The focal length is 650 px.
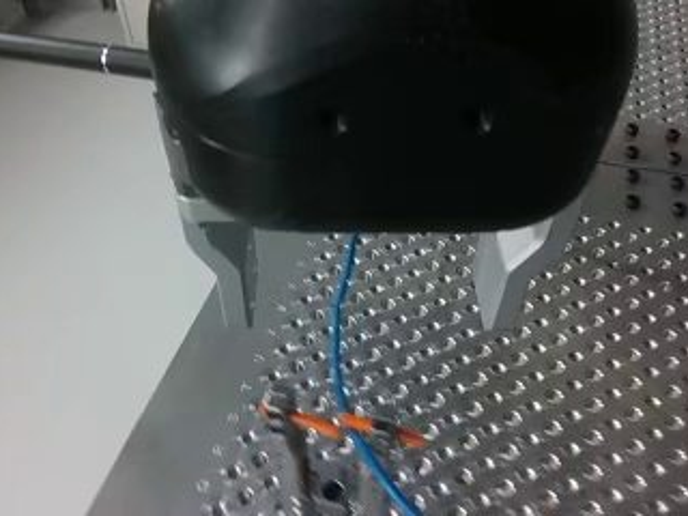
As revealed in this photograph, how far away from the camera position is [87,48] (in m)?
0.694

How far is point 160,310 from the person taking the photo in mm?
1301

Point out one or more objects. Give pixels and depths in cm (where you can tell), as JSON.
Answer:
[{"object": "orange clip", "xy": [340, 422], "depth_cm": 33.2}, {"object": "cable", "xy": [338, 325]}]

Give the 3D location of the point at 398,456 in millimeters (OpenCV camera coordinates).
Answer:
(28, 101, 331)

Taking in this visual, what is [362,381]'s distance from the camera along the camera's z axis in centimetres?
35.8

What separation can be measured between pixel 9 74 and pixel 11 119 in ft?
0.789

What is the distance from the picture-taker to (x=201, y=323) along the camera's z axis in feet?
1.293

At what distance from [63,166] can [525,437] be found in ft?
5.012

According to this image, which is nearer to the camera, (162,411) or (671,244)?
(162,411)

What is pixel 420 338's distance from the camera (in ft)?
1.260

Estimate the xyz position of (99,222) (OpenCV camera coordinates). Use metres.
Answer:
(-0.555, -0.081, 1.470)

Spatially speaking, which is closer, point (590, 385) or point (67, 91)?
point (590, 385)

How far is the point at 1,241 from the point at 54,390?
0.446 metres

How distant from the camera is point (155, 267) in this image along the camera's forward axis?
137.6 cm

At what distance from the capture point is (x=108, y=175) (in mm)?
1581

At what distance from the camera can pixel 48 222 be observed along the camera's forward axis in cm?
147.4

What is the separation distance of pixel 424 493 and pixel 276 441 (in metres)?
0.078
